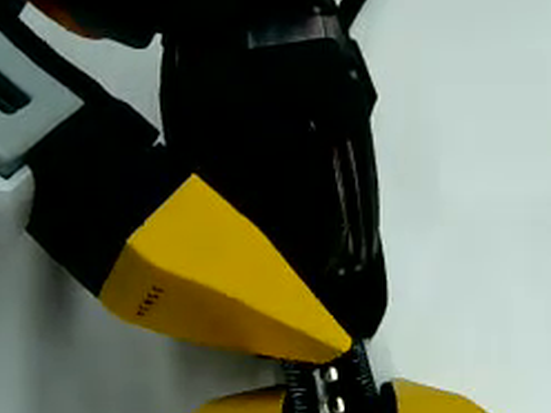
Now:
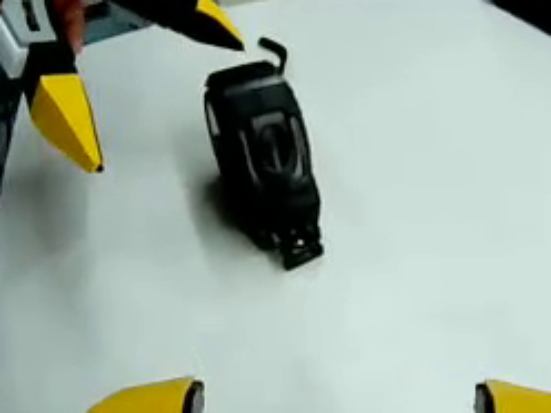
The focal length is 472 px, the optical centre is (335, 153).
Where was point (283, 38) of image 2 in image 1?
out of view
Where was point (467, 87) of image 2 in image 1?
out of view
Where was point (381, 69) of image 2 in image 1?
[530, 2]
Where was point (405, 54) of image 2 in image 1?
out of view
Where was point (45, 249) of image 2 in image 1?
out of view
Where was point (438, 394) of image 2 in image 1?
out of view
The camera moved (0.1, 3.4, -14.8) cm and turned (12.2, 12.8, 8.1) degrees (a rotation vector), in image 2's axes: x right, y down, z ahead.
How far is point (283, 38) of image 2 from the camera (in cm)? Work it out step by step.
Same point in image 1: out of view, so can't triangulate
Depth by eye ≈ 46.2 cm
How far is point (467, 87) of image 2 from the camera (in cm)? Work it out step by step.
Same point in image 1: out of view, so can't triangulate
Depth by eye ≈ 38.7 cm
